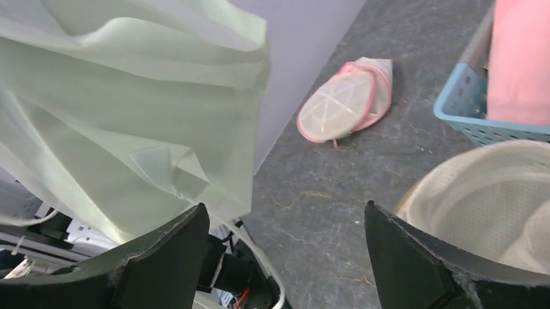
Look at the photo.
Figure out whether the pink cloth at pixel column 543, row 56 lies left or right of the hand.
right
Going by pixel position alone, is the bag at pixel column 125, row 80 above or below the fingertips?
above
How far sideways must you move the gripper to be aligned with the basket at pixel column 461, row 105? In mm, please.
right: 179 millimeters
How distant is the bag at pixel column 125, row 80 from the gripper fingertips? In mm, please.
106 millimeters
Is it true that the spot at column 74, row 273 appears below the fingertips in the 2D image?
yes
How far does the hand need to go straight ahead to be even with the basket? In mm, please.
178 millimeters
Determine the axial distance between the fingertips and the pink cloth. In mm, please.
160 millimeters
